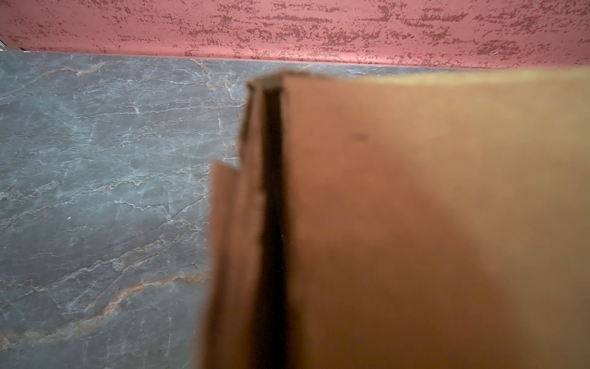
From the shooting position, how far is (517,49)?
10.56 inches

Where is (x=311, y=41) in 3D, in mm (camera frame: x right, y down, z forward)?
(26, -180, 281)

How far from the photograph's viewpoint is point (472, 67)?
0.953 ft

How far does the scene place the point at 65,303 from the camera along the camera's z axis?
0.517 feet

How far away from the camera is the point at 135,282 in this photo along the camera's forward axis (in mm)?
164

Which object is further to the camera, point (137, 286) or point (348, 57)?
point (348, 57)

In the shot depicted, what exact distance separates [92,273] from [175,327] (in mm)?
83

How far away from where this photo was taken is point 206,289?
0.161 meters

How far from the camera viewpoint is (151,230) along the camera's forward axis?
181 mm

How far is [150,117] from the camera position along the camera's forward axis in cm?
23.9

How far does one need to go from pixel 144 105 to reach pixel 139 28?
12.6 cm

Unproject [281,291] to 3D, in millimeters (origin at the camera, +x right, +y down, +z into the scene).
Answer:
(-5, 43, 89)

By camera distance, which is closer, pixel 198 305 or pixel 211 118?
pixel 198 305

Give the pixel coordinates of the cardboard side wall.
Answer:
[415,208]

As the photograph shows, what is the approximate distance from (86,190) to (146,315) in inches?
5.18

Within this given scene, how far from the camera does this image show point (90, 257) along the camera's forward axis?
172 millimetres

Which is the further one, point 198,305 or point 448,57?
point 448,57

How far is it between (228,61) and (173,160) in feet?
0.495
